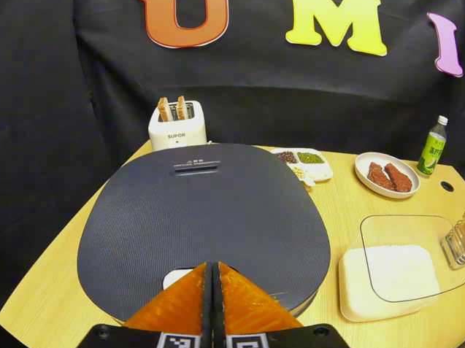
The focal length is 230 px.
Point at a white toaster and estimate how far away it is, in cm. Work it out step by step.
Pixel: (177, 125)
Endpoints: (148, 128), (204, 121)
Span in the image = sqrt((204 - 148)^2 + (128 - 121)^2) = 56 px
Real span ≈ 11.9 cm
Distance = focal length * real span / span in the image = 230 * 11.9 / 56 = 48.9 cm
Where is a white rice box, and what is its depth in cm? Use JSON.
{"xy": [385, 278], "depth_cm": 23.5}
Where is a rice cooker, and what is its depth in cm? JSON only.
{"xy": [204, 223], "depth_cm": 17.7}
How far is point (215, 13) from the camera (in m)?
0.528
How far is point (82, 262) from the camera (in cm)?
14.4
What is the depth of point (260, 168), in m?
0.229
